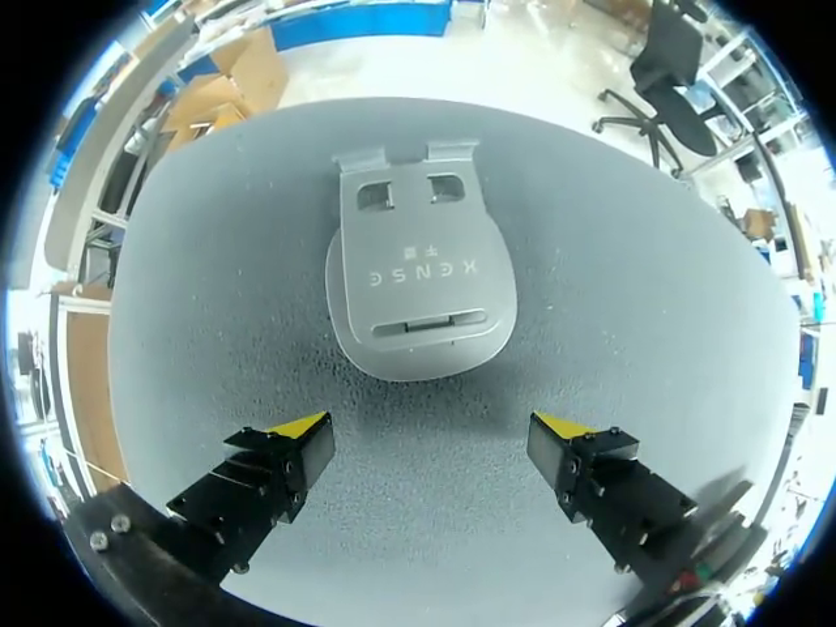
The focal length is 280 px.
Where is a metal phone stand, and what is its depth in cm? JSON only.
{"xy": [418, 281], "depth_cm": 10.1}
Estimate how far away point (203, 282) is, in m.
0.119
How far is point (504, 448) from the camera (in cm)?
12.3
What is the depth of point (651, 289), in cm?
13.1
